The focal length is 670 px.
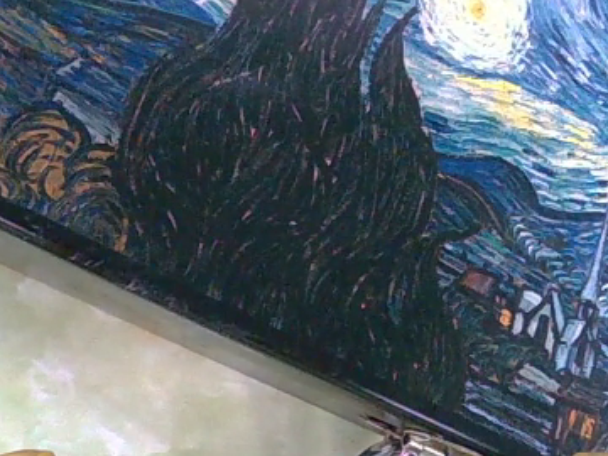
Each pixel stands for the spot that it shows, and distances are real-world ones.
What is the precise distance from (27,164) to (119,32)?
0.029 m

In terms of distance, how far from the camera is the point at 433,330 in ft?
0.437

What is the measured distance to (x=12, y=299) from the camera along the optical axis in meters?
0.181

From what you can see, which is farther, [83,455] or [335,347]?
[83,455]

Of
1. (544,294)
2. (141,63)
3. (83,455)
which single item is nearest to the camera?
(141,63)

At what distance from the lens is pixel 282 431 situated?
20.6cm

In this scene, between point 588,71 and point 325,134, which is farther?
point 588,71

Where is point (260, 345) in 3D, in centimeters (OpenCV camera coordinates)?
(-0.8, 2.1, 12.0)

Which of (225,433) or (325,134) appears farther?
(225,433)

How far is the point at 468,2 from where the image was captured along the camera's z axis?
14.9cm

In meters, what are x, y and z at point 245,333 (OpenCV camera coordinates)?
(-0.010, 0.019, 0.119)

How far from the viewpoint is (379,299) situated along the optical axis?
0.425 feet

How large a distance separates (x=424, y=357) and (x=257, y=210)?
44 mm

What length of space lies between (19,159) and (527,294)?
105mm

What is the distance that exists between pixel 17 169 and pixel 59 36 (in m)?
0.025

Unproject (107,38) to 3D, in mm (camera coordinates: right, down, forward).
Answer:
(-35, -34, 117)

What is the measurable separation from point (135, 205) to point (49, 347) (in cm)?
8.8

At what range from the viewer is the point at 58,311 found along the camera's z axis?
0.608ft

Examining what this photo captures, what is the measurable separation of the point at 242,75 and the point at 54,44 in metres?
0.033

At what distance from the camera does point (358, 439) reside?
21.6 cm

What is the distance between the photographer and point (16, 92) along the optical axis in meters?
0.110

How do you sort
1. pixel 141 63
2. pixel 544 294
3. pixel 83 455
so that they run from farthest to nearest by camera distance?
pixel 83 455 → pixel 544 294 → pixel 141 63

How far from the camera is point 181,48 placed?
12.2cm
